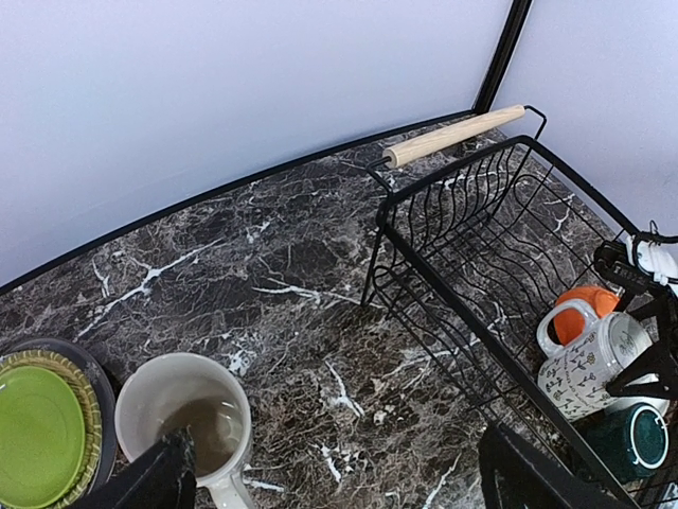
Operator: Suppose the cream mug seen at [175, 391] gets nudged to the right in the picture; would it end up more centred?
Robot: yes
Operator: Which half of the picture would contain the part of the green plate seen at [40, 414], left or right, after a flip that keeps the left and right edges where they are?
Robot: left
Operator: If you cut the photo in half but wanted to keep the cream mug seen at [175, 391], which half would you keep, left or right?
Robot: left
